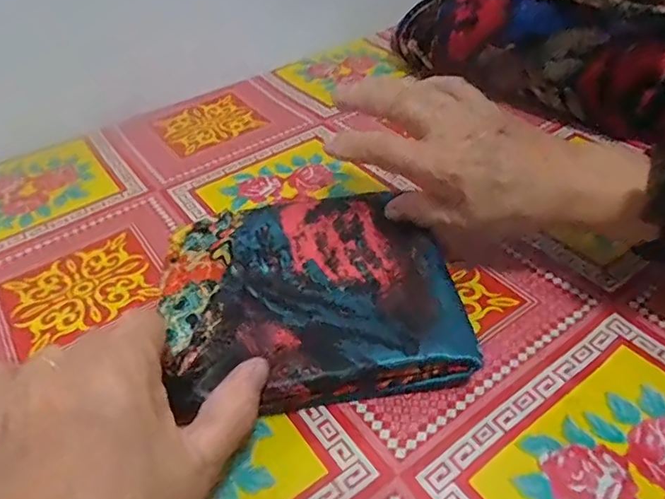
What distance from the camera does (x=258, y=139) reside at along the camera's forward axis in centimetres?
49.5

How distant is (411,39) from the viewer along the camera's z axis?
0.535 m

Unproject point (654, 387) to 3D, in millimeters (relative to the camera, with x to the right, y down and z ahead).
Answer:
(159, 68, 269)

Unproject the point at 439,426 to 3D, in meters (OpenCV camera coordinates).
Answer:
(0.052, 0.087, 0.272)

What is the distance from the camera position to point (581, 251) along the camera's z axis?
343mm

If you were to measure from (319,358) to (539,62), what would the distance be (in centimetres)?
31.7

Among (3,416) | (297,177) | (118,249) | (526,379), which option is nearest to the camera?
(3,416)

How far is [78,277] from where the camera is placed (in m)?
0.379

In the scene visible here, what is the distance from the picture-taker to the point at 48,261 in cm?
39.5

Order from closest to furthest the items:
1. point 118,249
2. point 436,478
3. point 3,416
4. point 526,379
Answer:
1. point 3,416
2. point 436,478
3. point 526,379
4. point 118,249

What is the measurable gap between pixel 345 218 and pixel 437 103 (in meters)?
0.091

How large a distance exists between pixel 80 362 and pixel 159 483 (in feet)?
0.185

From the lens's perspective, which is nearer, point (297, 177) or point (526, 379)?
point (526, 379)

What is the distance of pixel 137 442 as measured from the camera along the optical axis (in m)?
0.213

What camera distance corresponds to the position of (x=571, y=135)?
451 mm

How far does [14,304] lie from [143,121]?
0.772 ft

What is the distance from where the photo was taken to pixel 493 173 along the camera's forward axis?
0.302 metres

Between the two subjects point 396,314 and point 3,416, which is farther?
point 396,314

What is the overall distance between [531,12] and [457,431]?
35.3 cm

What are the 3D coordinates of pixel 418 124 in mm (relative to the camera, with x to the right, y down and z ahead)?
(50, -72, 316)

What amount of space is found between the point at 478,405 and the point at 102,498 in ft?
0.562

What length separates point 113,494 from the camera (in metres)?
0.207

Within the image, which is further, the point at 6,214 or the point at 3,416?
the point at 6,214
